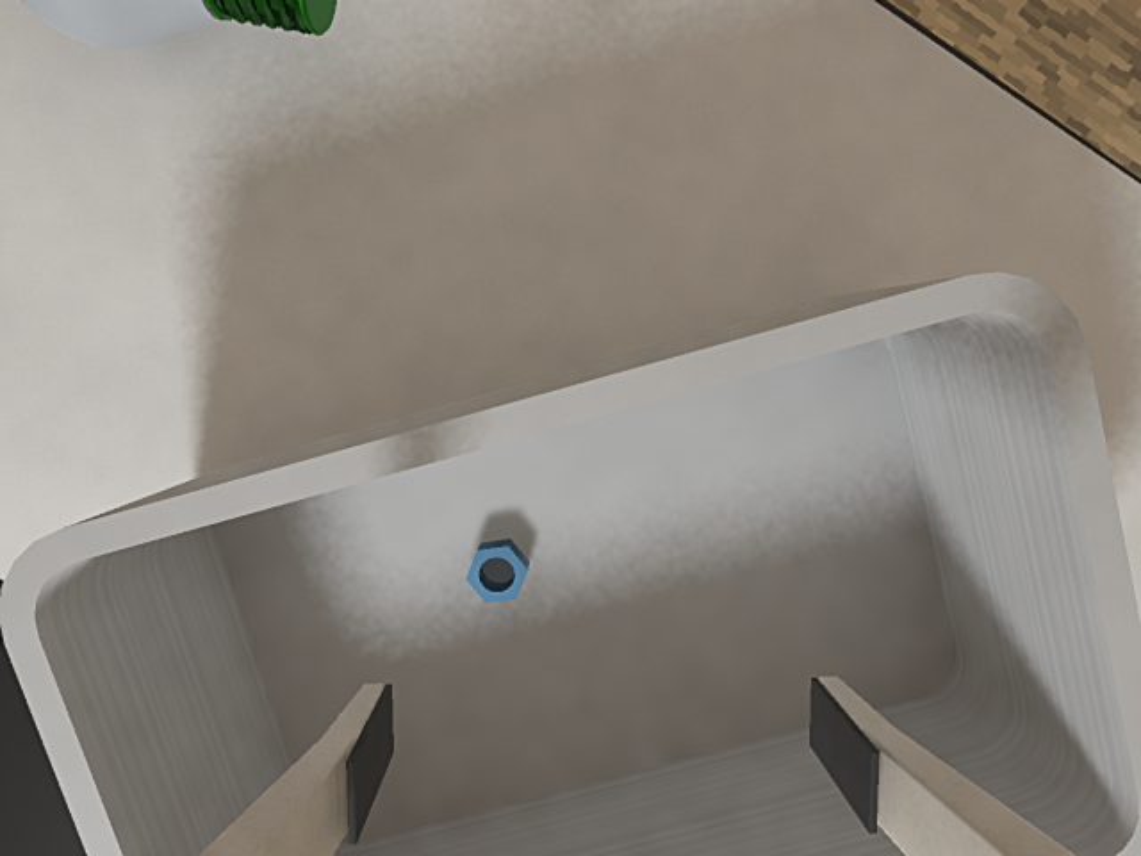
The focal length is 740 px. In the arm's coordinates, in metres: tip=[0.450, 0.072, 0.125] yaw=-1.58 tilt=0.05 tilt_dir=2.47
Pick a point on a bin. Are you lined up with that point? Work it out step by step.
Bin: pixel (632, 598)
Going straight down, the gripper lands at: (593, 589)
Error right in the image ≈ 0.012 m
Error up in the image ≈ -0.003 m
Image right, in the arm's axes = (cos(yaw), sin(yaw)) = (cos(-1.58), sin(-1.58)) = (-0.009, -1.000)
Image up, in the arm's axes = (-sin(yaw), cos(yaw)) = (1.000, -0.009)
Move = error right × image right + error up × image up = 0.012 × (-0.009, -1.000) + (-0.003) × (1.000, -0.009) = (-0.003, -0.012) m
New position = tip + move = (0.450, 0.072) + (-0.003, -0.012) = (0.447, 0.060) m
Distance to move = √((-0.003)² + (-0.012)²) = 0.012 m
Lined up (within 0.02 m)? 0.012 < 0.02, so yes
